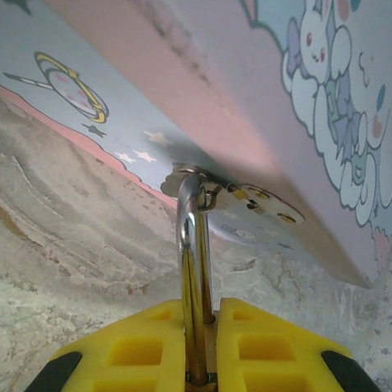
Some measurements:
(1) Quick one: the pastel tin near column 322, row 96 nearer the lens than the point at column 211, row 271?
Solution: Yes.
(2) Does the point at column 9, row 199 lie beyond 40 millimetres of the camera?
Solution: Yes.
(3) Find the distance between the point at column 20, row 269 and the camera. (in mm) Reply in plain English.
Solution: The camera is separated from the point at column 20, row 269 by 98 millimetres.
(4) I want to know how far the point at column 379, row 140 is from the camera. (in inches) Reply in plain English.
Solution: The depth of the point at column 379, row 140 is 3.9 inches.
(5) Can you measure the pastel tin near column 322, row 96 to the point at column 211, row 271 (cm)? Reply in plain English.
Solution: Straight-line distance, the pastel tin near column 322, row 96 to the point at column 211, row 271: 12.2 centimetres.
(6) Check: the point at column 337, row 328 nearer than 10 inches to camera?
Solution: No.
